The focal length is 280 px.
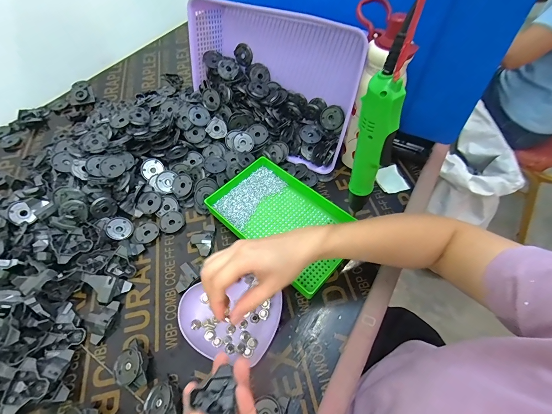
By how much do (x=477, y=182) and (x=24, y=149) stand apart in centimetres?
114.0

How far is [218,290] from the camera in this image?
0.282 m

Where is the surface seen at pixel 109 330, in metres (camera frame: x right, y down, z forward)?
(-0.243, 0.180, 0.409)

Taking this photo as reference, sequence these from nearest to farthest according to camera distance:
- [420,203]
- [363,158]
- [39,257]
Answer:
1. [363,158]
2. [39,257]
3. [420,203]

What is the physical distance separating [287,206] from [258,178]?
0.084 metres

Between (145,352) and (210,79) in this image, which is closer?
(145,352)

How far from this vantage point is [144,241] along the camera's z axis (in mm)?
487

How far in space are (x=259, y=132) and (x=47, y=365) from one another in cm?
49.1

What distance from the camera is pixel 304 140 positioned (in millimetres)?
546

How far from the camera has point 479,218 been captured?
88.9 cm

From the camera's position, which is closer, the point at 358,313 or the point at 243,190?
the point at 358,313

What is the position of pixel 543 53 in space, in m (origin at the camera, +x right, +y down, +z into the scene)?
(0.710, -0.406, 0.744)

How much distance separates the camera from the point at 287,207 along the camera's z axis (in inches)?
20.15

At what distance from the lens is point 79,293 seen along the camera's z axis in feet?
1.446

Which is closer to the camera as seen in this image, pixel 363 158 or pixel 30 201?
pixel 363 158

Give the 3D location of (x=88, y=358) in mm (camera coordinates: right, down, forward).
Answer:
(-263, 212, 393)

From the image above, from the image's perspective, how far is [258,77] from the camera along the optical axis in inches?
22.44

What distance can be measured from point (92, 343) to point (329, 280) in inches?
14.06

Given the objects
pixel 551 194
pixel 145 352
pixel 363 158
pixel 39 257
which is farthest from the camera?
pixel 551 194

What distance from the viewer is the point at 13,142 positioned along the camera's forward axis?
0.629 m

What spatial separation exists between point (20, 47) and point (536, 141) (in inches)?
55.12

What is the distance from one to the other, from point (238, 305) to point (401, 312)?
426 mm

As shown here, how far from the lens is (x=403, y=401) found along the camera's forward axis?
299 millimetres
